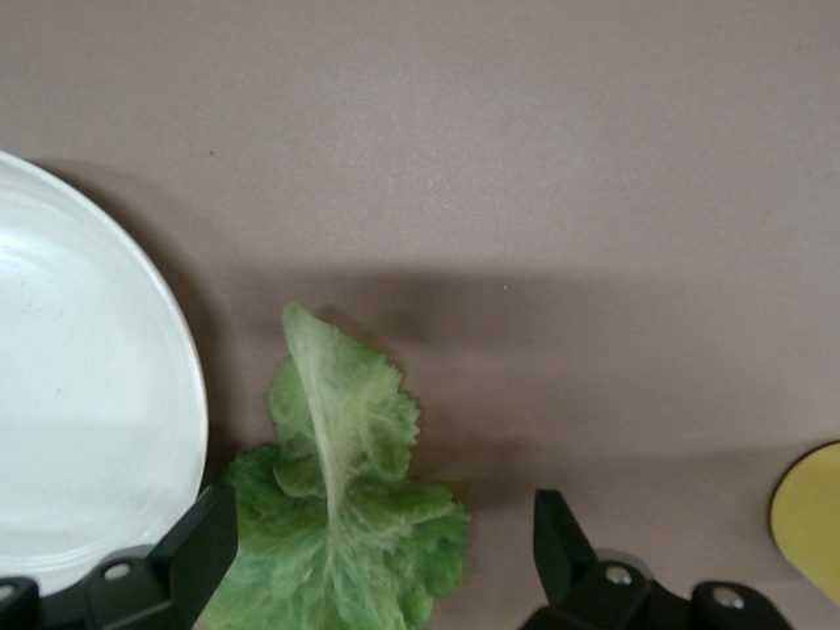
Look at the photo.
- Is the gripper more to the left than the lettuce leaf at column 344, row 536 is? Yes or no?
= no
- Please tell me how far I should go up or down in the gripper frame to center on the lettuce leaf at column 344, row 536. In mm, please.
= down: 34
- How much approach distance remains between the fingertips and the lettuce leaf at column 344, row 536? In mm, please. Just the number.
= 38
